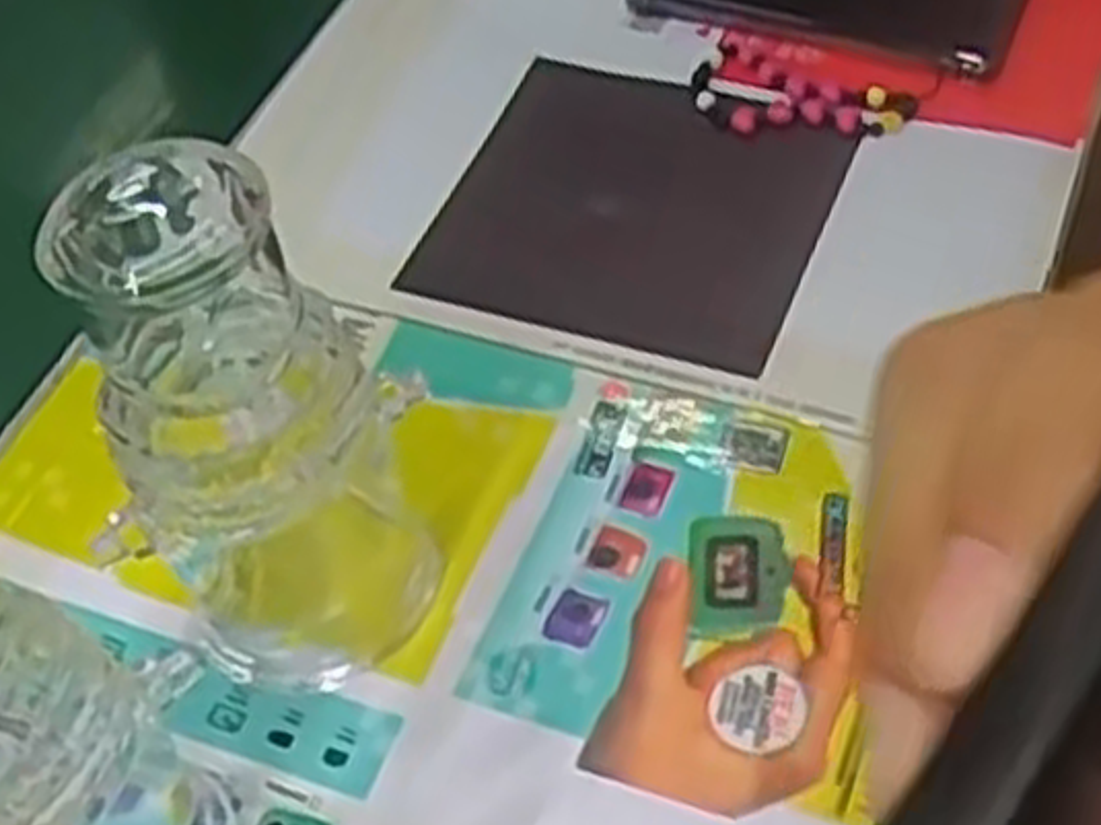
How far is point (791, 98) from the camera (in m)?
0.616
